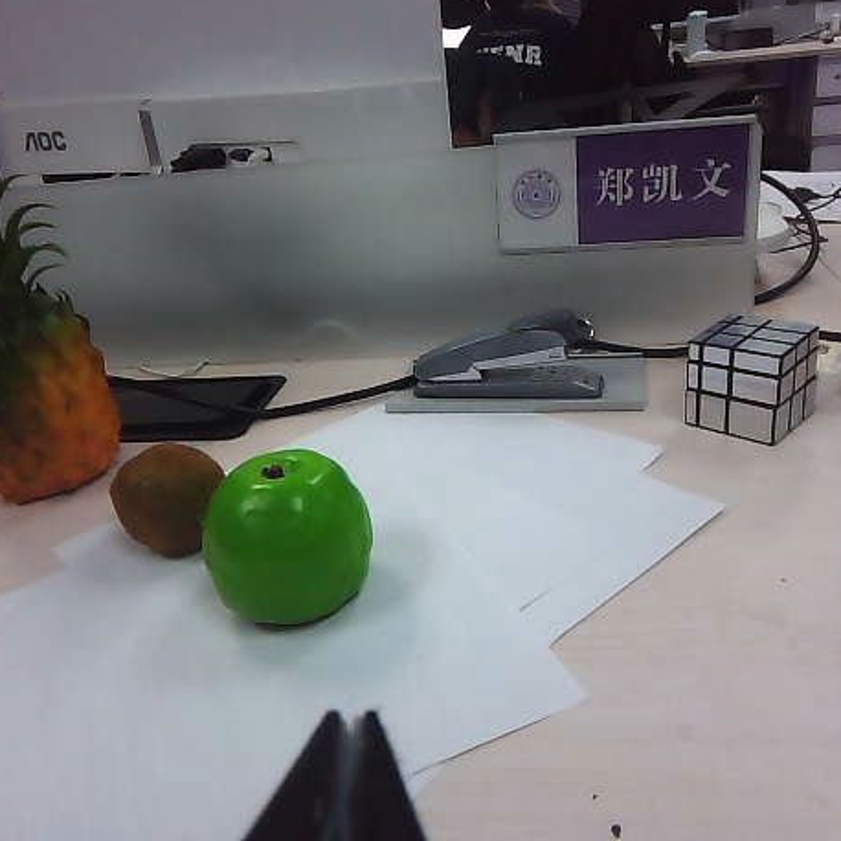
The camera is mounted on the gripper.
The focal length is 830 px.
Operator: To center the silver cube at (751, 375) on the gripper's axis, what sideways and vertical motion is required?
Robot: Go 0.192 metres right and 0.165 metres down.
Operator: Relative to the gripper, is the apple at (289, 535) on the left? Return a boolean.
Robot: true
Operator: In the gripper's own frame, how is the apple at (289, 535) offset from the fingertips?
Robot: Move 0.056 metres left, 0.160 metres down and 0.216 metres forward.
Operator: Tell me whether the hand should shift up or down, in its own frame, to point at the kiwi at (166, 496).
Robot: In the gripper frame, the vertical direction toward the kiwi at (166, 496) is down.
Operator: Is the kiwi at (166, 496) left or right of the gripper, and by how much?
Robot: 0.134 metres left.
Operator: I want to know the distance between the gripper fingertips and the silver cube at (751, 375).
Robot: Looks like 0.447 metres.
